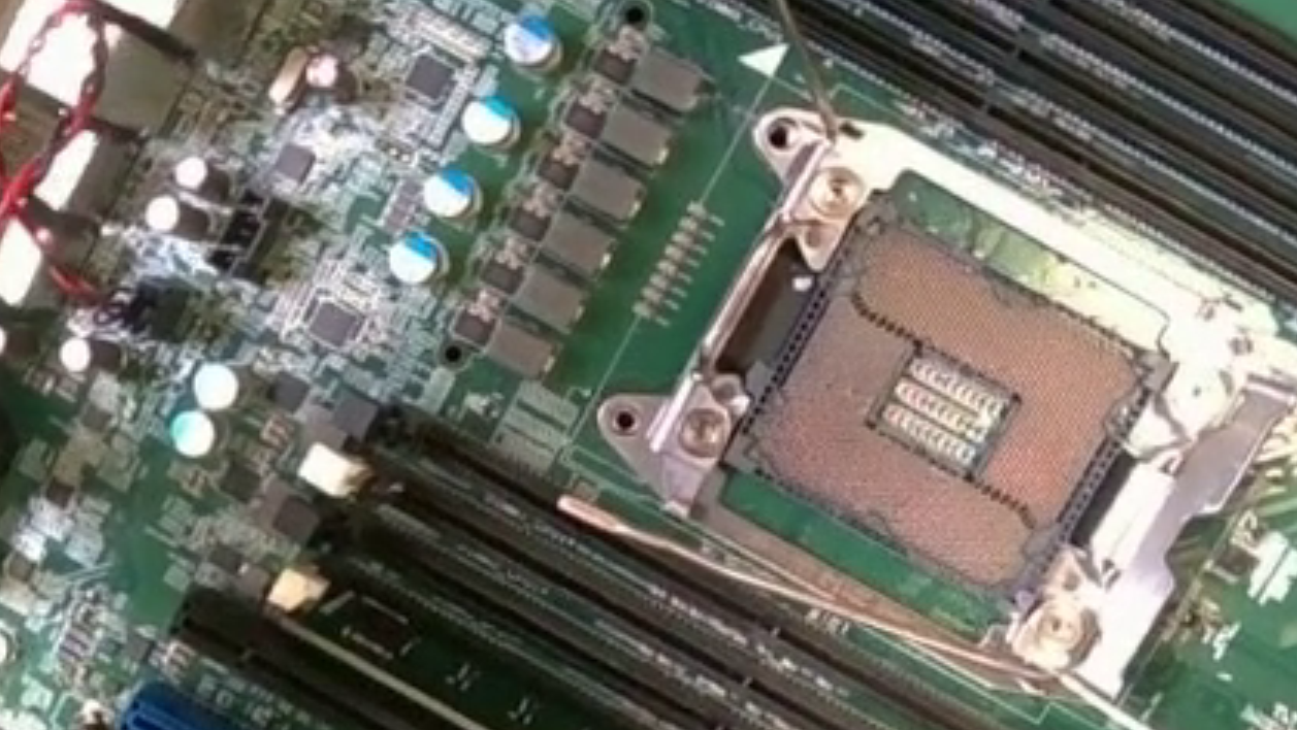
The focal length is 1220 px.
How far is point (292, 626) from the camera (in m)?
0.216
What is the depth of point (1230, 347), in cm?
20.7
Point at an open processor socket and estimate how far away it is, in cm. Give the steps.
Pixel: (933, 406)
Opposite edges: (883, 545), (1036, 197)
Size in the image = √((1036 − 883)² + (545 − 197)²) = 380 px
Actual size ≈ 6.5 cm
Depth = focal length × actual size ÷ size in the image = 1220 × 6.5 ÷ 380 = 20.9 cm
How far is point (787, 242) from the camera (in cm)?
21.0
